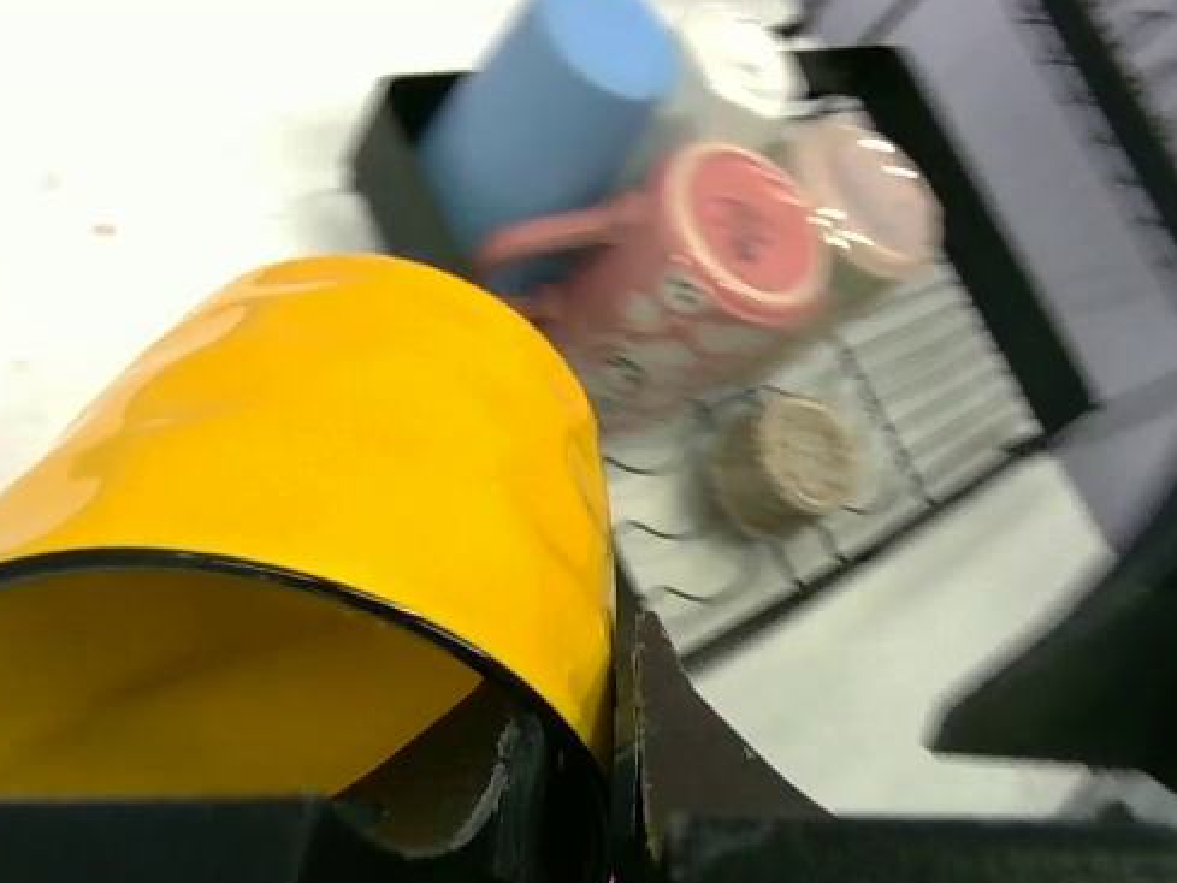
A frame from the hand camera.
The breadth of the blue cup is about 0.067 meters.
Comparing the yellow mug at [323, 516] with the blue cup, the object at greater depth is the blue cup.
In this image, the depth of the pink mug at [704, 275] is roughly 0.354 meters.
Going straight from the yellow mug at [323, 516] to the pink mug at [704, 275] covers 0.277 meters.
